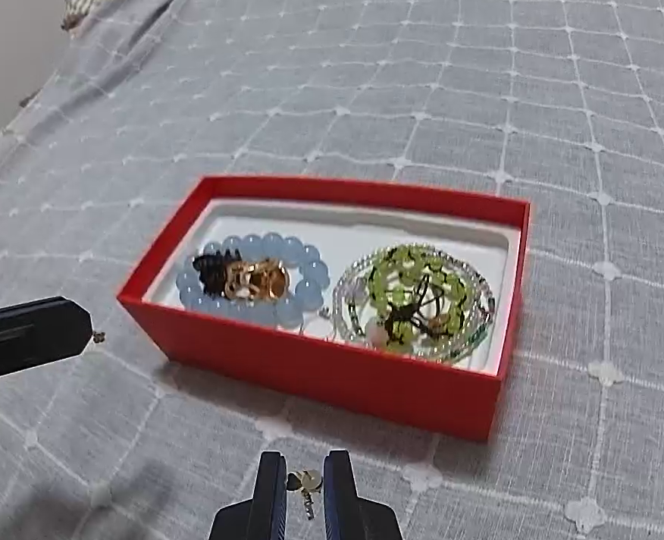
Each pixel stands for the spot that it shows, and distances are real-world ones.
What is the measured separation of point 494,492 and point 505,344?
0.066m

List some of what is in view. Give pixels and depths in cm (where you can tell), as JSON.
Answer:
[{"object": "red box", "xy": [321, 368], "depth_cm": 18.6}, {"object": "blue bead bracelet", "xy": [302, 280]}, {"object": "green bead bracelet", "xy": [412, 299]}]

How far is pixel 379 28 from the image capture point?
582 mm

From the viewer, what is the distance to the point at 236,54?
0.638 meters

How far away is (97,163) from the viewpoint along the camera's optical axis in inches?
18.56

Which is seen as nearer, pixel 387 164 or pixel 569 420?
pixel 569 420

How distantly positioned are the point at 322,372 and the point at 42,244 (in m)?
0.334

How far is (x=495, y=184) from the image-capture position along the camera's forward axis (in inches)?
11.94

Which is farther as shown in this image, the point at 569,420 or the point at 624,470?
the point at 569,420

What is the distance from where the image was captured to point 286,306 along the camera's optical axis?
0.206 metres

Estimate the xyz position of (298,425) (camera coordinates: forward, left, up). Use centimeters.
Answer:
(20.7, 1.6, -7.2)

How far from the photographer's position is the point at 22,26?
46.40 inches

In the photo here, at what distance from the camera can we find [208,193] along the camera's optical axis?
26.5cm

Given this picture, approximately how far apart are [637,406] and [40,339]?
0.803 ft

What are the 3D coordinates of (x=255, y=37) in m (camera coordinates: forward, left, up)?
(0.673, 0.114, 0.376)

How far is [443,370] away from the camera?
15.2 cm

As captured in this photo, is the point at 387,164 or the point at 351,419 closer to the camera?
the point at 351,419

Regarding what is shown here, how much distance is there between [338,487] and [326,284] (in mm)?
125
